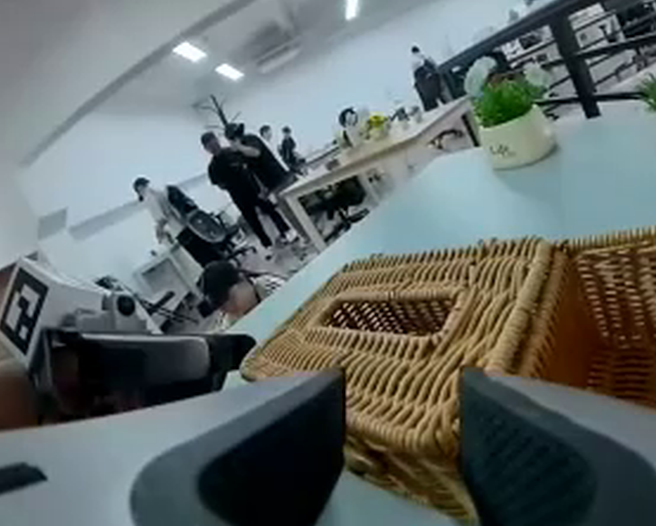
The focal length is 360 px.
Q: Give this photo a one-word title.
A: Workspace
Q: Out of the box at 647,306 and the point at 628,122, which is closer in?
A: the box at 647,306
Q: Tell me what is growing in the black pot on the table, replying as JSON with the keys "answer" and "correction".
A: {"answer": "a green plant", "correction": "the pot is white, not black"}
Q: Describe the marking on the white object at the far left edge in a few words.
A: black-and-white square marker pattern
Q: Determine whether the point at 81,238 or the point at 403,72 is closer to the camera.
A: the point at 81,238
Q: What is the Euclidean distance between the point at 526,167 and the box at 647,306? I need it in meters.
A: ~0.4 meters
